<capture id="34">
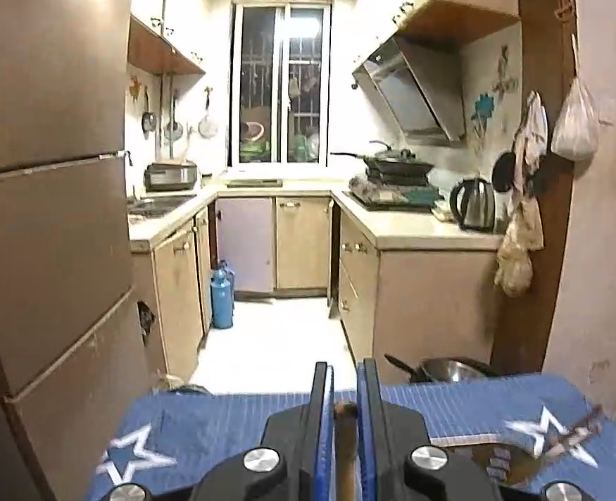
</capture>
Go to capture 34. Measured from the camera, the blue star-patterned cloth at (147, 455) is 0.5 meters away.
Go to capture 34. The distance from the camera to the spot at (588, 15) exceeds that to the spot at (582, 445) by 0.6 meters.
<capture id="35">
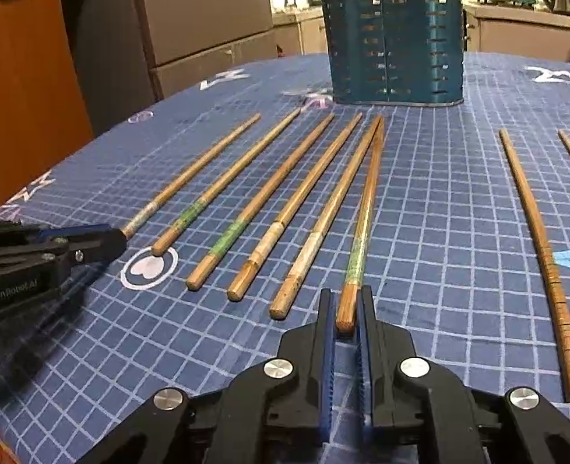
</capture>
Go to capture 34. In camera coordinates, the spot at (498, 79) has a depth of 1.6 meters.
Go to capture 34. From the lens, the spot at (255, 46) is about 3.1 meters away.
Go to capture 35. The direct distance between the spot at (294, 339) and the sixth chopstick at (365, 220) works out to 0.1 meters.
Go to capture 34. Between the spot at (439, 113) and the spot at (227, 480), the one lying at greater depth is the spot at (439, 113).
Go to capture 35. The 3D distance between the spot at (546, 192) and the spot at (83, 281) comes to 0.3 meters.
